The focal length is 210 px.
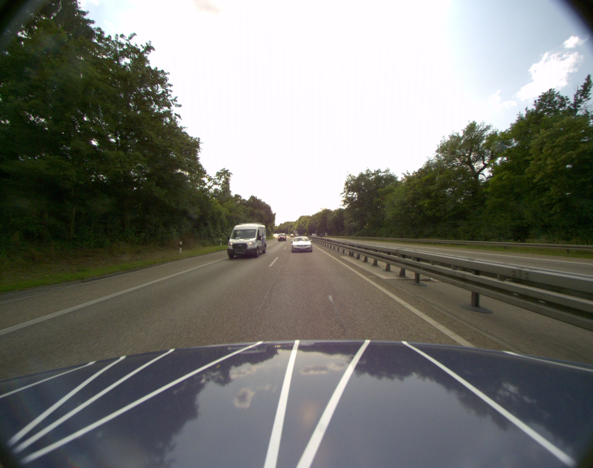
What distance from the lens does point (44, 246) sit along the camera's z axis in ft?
32.7

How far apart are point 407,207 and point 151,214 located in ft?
114

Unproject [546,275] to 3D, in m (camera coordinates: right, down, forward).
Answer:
(10.60, 1.66, 8.86)

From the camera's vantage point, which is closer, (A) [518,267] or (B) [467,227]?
(A) [518,267]

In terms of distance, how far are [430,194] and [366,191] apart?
21.1m

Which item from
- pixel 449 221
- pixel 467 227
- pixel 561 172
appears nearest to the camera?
pixel 561 172

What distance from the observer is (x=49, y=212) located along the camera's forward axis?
10096mm

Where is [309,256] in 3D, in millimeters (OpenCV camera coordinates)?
(916, 1486, 15585)

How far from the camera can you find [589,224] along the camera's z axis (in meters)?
14.6

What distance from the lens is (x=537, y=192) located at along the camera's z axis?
17.3 metres

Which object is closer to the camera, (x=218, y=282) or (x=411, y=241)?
(x=218, y=282)

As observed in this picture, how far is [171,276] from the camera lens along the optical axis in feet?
29.4

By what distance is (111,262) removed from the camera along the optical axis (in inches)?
451

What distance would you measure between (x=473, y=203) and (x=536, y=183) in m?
10.9

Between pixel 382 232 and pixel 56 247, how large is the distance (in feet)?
158

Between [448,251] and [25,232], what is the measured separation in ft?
93.0

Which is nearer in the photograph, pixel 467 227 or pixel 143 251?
pixel 143 251

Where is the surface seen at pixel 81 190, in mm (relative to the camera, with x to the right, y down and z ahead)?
(-12135, -2561, 11671)

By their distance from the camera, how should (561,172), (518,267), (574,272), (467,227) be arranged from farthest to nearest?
1. (467,227)
2. (561,172)
3. (518,267)
4. (574,272)

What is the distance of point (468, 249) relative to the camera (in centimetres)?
2043

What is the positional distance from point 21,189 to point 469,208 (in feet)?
120

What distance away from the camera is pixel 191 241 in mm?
20822

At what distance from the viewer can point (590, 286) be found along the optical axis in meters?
7.03
